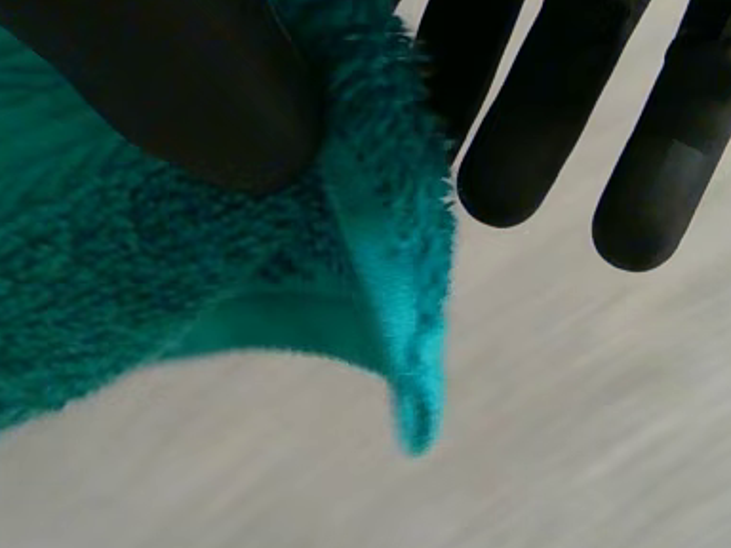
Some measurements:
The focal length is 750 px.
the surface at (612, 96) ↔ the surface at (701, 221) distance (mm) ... 133
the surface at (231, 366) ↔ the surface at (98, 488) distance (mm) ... 130
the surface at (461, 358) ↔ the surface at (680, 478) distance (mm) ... 232
